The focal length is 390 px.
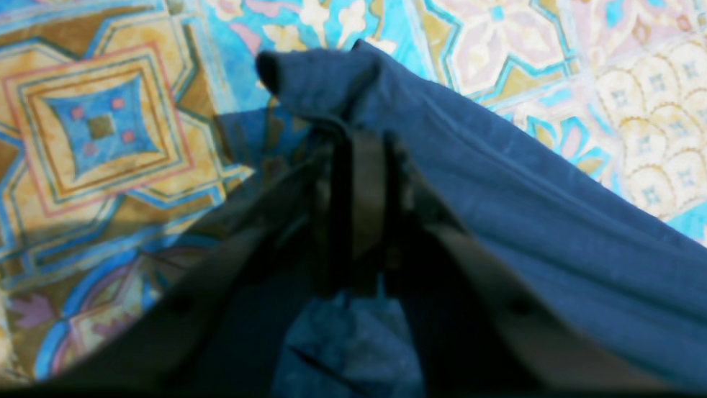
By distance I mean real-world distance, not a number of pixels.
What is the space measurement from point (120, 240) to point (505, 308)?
0.445 ft

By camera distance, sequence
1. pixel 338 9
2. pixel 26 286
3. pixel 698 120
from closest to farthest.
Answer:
pixel 26 286 < pixel 338 9 < pixel 698 120

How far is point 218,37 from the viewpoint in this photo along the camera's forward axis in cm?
15.4

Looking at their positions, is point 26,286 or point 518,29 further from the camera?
point 518,29

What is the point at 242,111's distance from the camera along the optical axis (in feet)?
0.51

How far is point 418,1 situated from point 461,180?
0.09 meters

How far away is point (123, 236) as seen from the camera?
14.4 centimetres

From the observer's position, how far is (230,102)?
154 mm

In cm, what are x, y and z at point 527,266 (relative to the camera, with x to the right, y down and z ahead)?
(7.9, 3.1, 17.7)

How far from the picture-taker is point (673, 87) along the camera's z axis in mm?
213

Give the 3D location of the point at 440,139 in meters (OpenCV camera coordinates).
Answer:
(0.037, -0.025, 0.163)

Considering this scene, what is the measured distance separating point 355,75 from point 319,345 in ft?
0.35

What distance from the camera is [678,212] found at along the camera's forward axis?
20.9 cm

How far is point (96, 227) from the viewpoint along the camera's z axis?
0.14 m

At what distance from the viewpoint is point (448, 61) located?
0.18 m

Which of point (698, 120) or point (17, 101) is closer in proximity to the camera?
point (17, 101)

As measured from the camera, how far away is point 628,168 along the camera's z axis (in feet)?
0.66

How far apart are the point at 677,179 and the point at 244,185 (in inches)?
8.98

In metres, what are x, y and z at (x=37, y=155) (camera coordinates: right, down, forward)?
(-0.111, -0.016, 0.138)

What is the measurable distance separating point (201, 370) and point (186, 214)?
0.10 metres

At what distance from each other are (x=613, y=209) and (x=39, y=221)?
9.46 inches

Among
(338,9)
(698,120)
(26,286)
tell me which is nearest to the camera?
(26,286)
